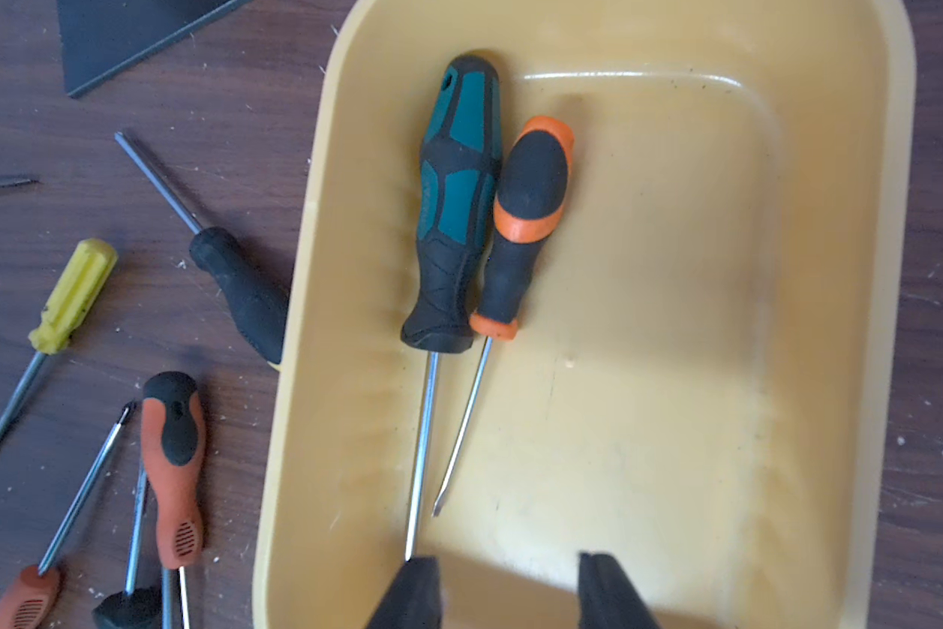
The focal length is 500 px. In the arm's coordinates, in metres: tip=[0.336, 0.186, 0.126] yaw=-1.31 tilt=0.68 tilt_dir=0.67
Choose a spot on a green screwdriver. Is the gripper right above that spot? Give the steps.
Green screwdriver: pixel (126, 617)
Where the gripper would land: (574, 482)
Gap right in the picture ≈ -0.213 m
Gap up in the picture ≈ -0.070 m
Picture right, in the arm's axes = (cos(yaw), sin(yaw)) = (cos(-1.31), sin(-1.31)) = (0.258, -0.966)
Picture up, in the arm's axes = (-sin(yaw), cos(yaw)) = (0.966, 0.258)
Move = gap right · picture right + gap up · picture up = -0.213 · (0.258, -0.966) + (-0.070) · (0.966, 0.258) = (-0.123, 0.188) m
New position = tip + move = (0.336, 0.186) + (-0.123, 0.188) = (0.213, 0.374) m
Length of the move = √((-0.123)² + 0.188²) = 0.225 m
Lined up (within 0.02 m)? 0.225 ≥ 0.02, so no
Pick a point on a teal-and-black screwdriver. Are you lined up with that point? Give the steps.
Teal-and-black screwdriver: pixel (460, 154)
Where the gripper would land: (574, 482)
Gap right in the picture ≈ -0.036 m
Gap up in the picture ≈ 0.114 m
Picture right, in the arm's axes = (cos(yaw), sin(yaw)) = (cos(-1.31), sin(-1.31)) = (0.258, -0.966)
Picture up, in the arm's axes = (-sin(yaw), cos(yaw)) = (0.966, 0.258)
Move = gap right · picture right + gap up · picture up = -0.036 · (0.258, -0.966) + 0.114 · (0.966, 0.258) = (0.101, 0.064) m
New position = tip + move = (0.336, 0.186) + (0.101, 0.064) = (0.437, 0.250) m
Length of the move = √(0.101² + 0.064²) = 0.120 m
Lined up (within 0.02 m)? 0.120 ≥ 0.02, so no
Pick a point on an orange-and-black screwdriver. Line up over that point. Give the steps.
Orange-and-black screwdriver: pixel (541, 157)
Where the gripper would land: (574, 482)
Gap right in the picture ≈ -0.006 m
Gap up in the picture ≈ 0.111 m
Picture right, in the arm's axes = (cos(yaw), sin(yaw)) = (cos(-1.31), sin(-1.31)) = (0.258, -0.966)
Picture up, in the arm's axes = (-sin(yaw), cos(yaw)) = (0.966, 0.258)
Move = gap right · picture right + gap up · picture up = -0.006 · (0.258, -0.966) + 0.111 · (0.966, 0.258) = (0.106, 0.034) m
New position = tip + move = (0.336, 0.186) + (0.106, 0.034) = (0.442, 0.220) m
Length of the move = √(0.106² + 0.034²) = 0.111 m
Lined up already (within 0.02 m)? 0.111 ≥ 0.02, so no
